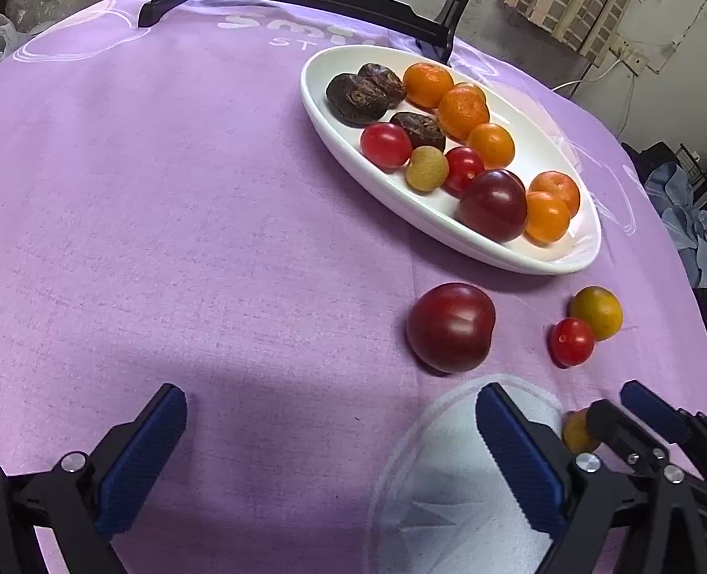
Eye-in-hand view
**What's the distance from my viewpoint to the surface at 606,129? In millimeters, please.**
511 mm

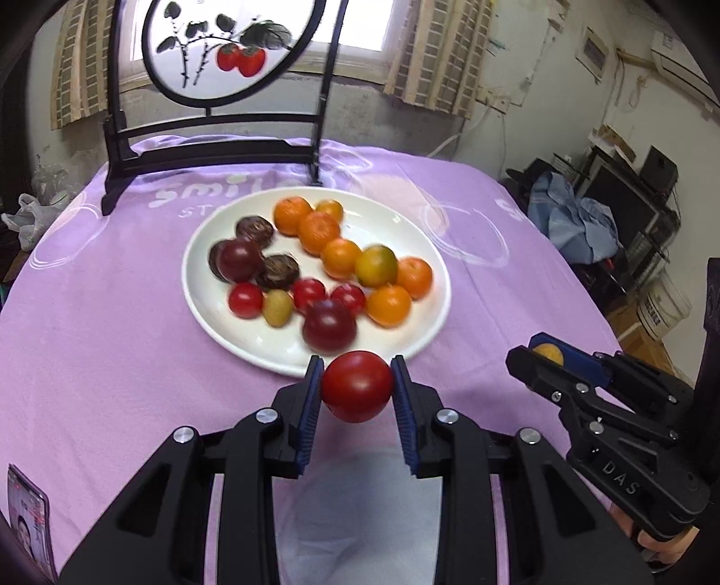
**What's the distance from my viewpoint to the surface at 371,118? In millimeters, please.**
904 mm

